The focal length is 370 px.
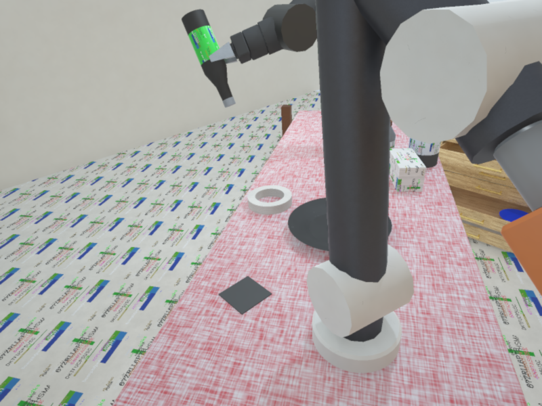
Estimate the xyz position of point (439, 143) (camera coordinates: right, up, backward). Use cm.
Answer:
(48.8, 17.4, -107.4)

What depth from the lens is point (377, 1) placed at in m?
0.321

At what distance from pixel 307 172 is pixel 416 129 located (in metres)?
0.810

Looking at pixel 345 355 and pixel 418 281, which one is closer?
pixel 345 355

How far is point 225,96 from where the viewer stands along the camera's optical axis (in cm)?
93.3

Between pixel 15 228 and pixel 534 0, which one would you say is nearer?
pixel 534 0

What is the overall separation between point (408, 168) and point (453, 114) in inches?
27.52

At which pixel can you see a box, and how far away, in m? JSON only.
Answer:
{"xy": [406, 170], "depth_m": 0.949}

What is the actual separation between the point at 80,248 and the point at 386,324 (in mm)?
2100

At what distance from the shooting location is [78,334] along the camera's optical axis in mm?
1625

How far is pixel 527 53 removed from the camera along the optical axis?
266 millimetres

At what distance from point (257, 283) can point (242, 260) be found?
0.081 metres

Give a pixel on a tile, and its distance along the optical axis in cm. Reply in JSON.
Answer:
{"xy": [244, 294], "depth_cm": 67.7}

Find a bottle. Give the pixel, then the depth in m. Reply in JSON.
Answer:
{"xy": [204, 50], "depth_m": 0.897}

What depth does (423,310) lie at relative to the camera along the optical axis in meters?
0.621

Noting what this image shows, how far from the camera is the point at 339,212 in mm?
452

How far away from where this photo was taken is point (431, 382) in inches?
20.02

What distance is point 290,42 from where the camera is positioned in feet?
2.863

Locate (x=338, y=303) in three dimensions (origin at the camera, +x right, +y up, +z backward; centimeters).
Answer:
(8.8, -13.1, -48.4)

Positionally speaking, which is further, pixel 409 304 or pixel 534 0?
pixel 409 304
